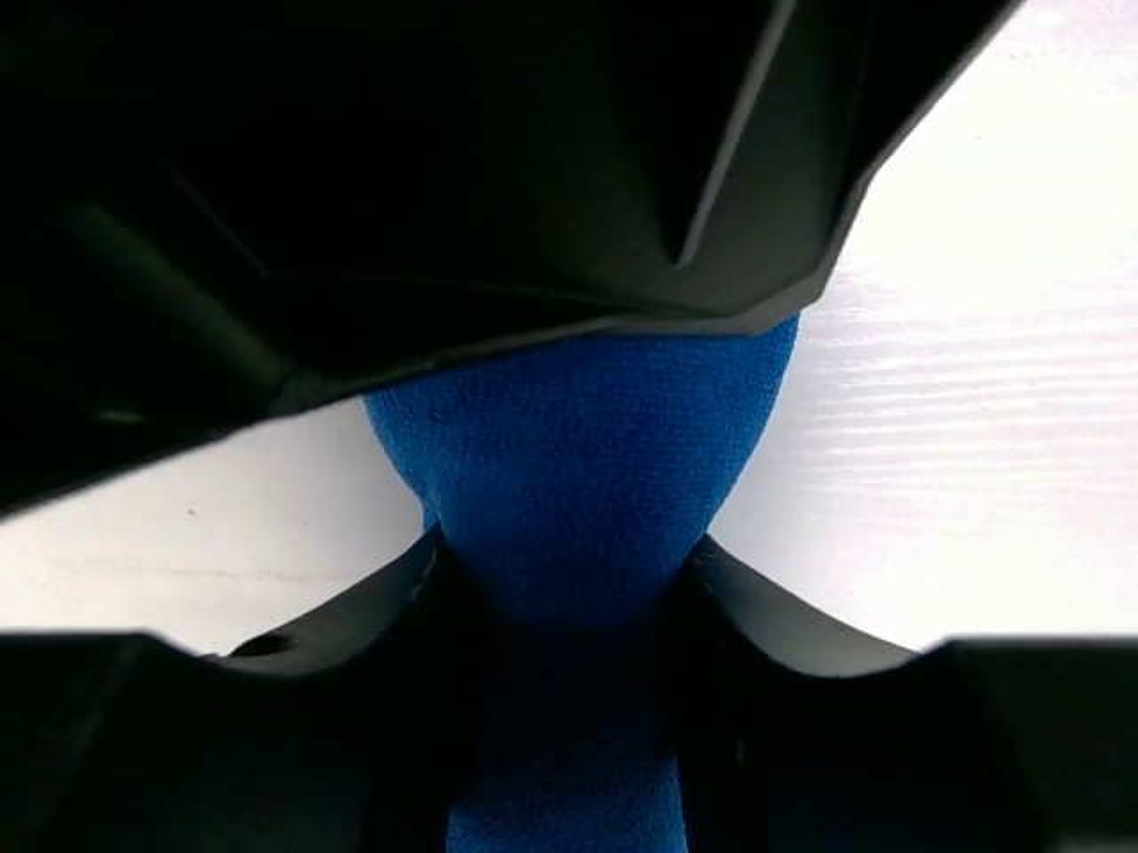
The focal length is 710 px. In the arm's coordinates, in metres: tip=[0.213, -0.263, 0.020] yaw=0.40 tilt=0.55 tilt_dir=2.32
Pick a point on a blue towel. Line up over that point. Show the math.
Blue towel: pixel (571, 462)
Spot straight below the gripper: (559, 502)
Gap right in the image ≈ 0.013 m
Gap up in the image ≈ 0.033 m
Image right, in the arm's axes = (cos(yaw), sin(yaw)) = (cos(0.40), sin(0.40)) = (0.921, 0.389)
Image up, in the arm's axes = (-sin(yaw), cos(yaw)) = (-0.389, 0.921)
Move = gap right * image right + gap up * image up = 0.013 * (0.921, 0.389) + 0.033 * (-0.389, 0.921) = (-0.001, 0.035) m
New position = tip + move = (0.213, -0.263) + (-0.001, 0.035) = (0.212, -0.228) m
Distance to move = sqrt((-0.001)^2 + 0.035^2) = 0.035 m
Lined up before moving (within 0.02 m)? 0.035 >= 0.02, so no
